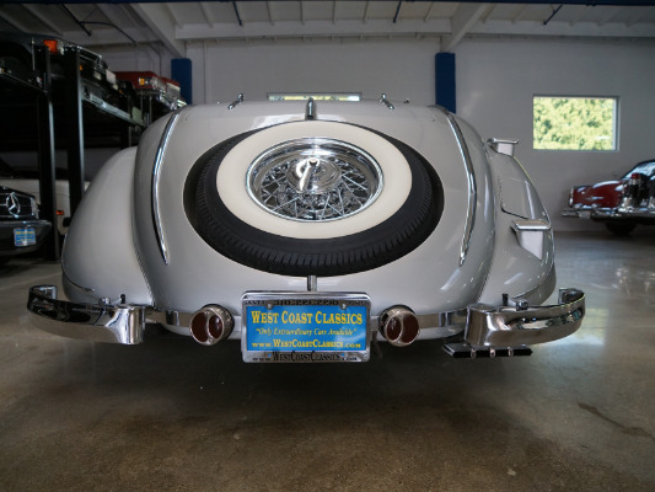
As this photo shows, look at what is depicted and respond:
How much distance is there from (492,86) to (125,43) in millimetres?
8355

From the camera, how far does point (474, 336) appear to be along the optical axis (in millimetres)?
1271

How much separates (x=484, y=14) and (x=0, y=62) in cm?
881

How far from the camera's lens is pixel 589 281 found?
377 cm

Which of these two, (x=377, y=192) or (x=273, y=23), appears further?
(x=273, y=23)

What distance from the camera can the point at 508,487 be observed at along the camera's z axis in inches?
41.7

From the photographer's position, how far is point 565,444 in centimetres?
124

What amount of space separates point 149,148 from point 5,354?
3.72 ft

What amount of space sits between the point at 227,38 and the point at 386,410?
405 inches

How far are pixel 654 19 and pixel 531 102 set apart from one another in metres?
3.02

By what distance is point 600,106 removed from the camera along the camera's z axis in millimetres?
10714

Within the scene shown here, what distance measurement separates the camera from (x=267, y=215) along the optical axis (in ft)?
4.44

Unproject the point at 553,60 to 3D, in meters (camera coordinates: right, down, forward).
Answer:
(5.18, -4.24, 10.48)

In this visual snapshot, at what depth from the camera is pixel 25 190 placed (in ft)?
16.5

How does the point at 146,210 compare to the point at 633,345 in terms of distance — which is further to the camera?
the point at 633,345

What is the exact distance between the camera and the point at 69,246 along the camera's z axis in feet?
5.34

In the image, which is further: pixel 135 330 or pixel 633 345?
pixel 633 345

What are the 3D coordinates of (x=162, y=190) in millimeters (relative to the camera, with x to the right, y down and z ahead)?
(-542, -184, 1514)

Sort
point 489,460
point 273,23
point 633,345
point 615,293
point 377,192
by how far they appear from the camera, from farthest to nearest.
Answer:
point 273,23, point 615,293, point 633,345, point 377,192, point 489,460

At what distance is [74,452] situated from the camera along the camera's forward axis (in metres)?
1.21

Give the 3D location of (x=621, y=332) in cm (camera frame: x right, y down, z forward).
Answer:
(146, 43, 227)

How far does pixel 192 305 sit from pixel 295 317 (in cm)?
33

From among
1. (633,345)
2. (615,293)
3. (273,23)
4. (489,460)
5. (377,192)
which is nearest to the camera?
(489,460)
